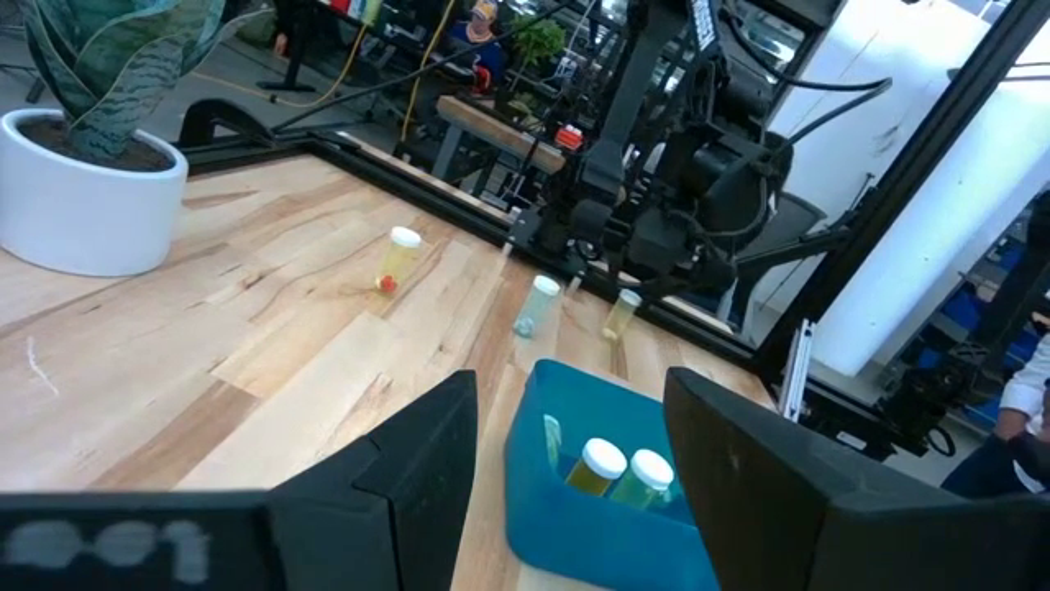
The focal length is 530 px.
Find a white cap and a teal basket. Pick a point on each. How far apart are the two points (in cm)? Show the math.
White cap: at (602, 457), depth ≈ 31.9 cm
Teal basket: at (617, 547), depth ≈ 30.5 cm
Offset across the image ≈ 4.9 cm
Depth offset = 31.9 - 30.5 = 1.4 cm
Total distance = sqrt(offset across the image^2 + depth offset^2) = sqrt(4.9^2 + 1.4^2) = 5.1 cm
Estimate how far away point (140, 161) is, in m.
0.366
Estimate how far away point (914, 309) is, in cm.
359.6
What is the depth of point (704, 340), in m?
0.804
